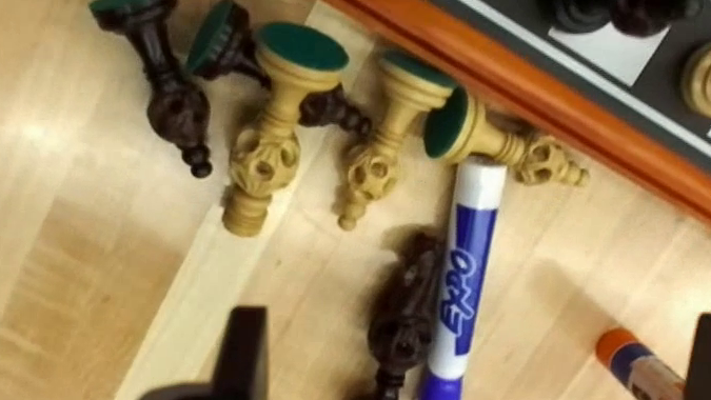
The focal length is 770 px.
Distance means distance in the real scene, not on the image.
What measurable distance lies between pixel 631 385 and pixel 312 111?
0.178 m

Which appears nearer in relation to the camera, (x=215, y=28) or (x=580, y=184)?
(x=215, y=28)

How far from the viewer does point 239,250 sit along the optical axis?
297 millimetres

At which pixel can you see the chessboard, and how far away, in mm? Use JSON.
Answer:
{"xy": [682, 178], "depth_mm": 306}

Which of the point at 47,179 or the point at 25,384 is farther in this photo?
the point at 25,384

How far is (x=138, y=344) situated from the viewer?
0.987 feet

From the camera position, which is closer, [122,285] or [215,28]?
[215,28]

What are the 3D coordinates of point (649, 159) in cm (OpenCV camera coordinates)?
(11.2, -1.5, 30.0)

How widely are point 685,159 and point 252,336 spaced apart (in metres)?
0.223

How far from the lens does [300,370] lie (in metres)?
0.318

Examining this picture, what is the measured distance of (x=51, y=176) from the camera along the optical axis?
10.83 inches

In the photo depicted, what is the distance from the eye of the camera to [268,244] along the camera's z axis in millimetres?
299

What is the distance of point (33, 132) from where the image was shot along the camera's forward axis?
0.884ft

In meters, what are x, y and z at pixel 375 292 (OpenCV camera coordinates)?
(0.008, 0.038, 0.314)

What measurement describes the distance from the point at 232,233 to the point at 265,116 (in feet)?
0.153

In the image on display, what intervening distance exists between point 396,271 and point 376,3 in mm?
108

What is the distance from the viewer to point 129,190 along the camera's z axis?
0.926ft

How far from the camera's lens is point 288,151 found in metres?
0.265

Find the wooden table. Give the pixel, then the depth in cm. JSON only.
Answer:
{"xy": [67, 283], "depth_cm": 28.8}
